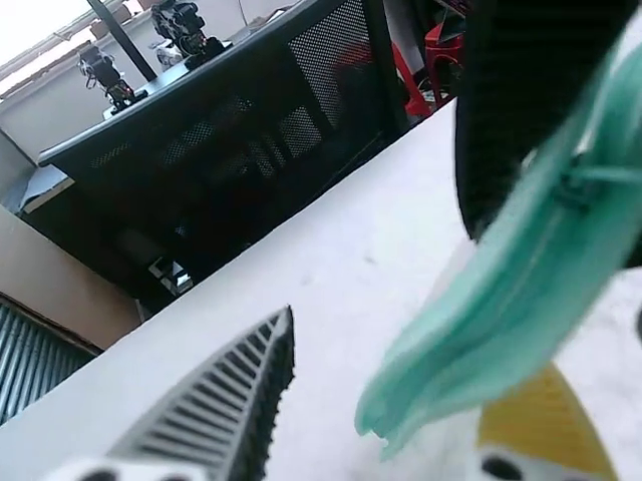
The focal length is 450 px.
Is the surface at (20, 211) more in the foreground than the surface at (304, 138)? Write 1 for yes and 0 for no.
0
From the camera's viewpoint, is the surface at (369, 150) closer in than the surface at (324, 463)? Write 1 for yes and 0 for no.
0
How far away from the viewer does the surface at (214, 94) sit, in m? Answer in a sentence.
The depth is 0.53 metres.
How far into the scene is the surface at (176, 188), counting from the camera, in m? Tell me briefly.
Depth: 0.58 metres.
The surface at (65, 318) is how far from the camera, in m? Tell me briefly.
Roughly 0.99 metres from the viewpoint.
